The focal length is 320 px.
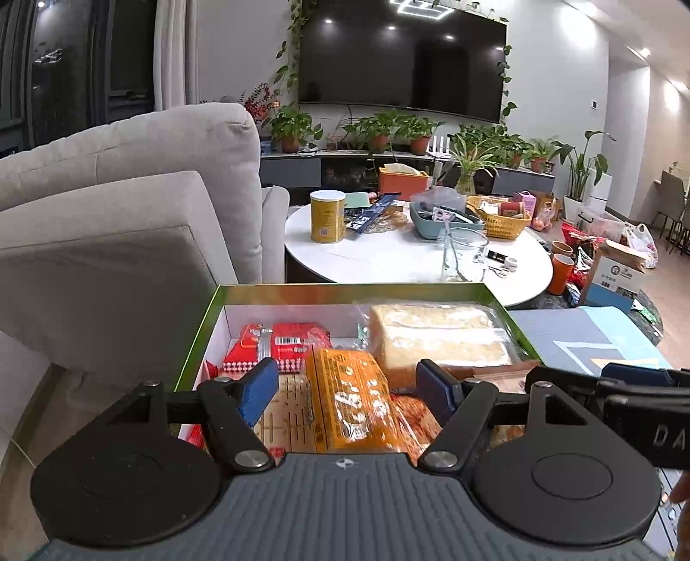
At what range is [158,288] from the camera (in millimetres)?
291

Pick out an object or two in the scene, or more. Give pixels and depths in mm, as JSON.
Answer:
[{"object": "orange pack", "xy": [349, 401], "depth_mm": 165}]

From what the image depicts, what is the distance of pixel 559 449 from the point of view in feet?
0.18

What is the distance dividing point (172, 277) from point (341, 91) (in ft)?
6.97

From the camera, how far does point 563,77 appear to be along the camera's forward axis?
1.90 metres

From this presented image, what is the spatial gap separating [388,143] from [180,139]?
2.01m

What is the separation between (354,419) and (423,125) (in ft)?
7.44

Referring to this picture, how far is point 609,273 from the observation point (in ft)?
1.83

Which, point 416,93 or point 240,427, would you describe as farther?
point 416,93

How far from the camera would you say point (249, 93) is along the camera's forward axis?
6.011 ft

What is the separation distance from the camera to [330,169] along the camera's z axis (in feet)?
6.78

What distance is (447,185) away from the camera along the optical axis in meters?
1.09

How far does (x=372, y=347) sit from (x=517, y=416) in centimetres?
15.3

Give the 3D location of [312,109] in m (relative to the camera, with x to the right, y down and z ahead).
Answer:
(-0.224, -1.244, 1.969)

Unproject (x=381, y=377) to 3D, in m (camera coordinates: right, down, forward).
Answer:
(0.022, 0.052, 0.188)

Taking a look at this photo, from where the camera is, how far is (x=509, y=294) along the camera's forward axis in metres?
0.60

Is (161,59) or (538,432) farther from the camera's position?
(161,59)

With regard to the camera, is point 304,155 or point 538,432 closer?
point 538,432
